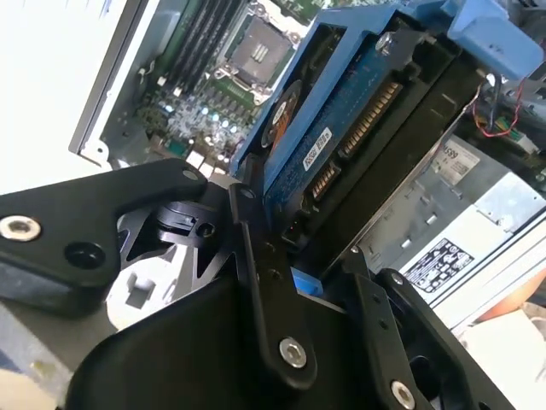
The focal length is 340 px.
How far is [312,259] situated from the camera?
0.116m

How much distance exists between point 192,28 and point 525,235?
0.427 meters

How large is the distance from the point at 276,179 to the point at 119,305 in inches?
23.31

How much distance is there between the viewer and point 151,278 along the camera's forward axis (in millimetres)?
577

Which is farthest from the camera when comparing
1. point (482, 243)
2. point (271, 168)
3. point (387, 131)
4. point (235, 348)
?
point (482, 243)

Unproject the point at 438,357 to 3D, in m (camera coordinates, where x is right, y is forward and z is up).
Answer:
(0.046, 0.093, -0.043)

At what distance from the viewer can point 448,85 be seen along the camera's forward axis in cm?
8.9

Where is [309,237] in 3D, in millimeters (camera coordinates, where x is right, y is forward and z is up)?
(13, 113, -11)

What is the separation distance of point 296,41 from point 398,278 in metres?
0.343

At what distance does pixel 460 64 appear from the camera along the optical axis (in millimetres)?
87

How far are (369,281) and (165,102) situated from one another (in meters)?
0.387

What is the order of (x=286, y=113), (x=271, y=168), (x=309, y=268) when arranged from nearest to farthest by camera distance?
(x=309, y=268), (x=271, y=168), (x=286, y=113)

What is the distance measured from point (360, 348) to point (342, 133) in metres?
0.061

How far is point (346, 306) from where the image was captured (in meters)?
0.099

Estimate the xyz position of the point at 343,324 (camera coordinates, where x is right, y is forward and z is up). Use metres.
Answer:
(0.020, 0.093, -0.033)

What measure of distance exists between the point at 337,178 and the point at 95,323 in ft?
0.244

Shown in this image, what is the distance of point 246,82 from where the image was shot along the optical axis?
412mm

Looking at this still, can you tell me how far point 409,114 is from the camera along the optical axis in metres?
0.093

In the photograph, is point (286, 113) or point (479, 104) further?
point (479, 104)

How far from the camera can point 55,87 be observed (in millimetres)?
434

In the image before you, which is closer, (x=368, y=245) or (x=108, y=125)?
(x=108, y=125)

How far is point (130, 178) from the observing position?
93mm
